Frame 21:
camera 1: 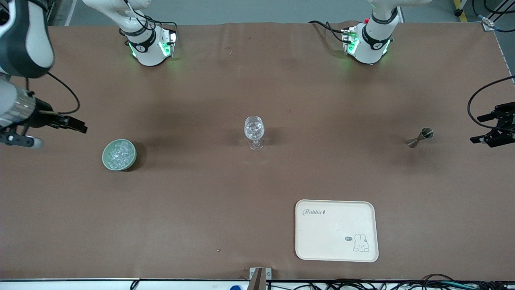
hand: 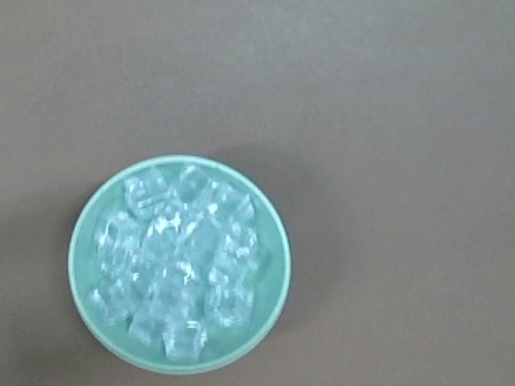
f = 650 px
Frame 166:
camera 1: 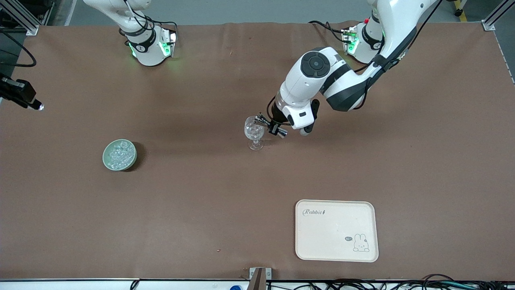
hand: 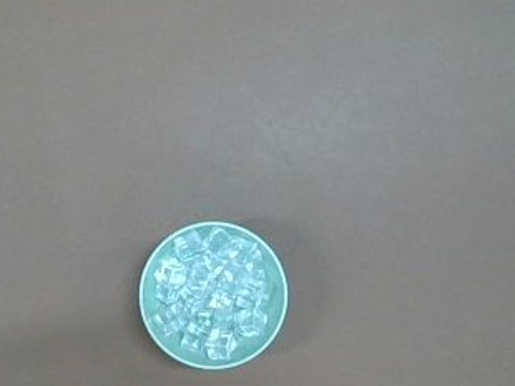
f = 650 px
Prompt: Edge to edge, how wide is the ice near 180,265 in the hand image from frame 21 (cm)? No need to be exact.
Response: 11 cm

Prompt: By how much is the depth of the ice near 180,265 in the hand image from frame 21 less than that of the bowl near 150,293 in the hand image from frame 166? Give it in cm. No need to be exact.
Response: 19 cm

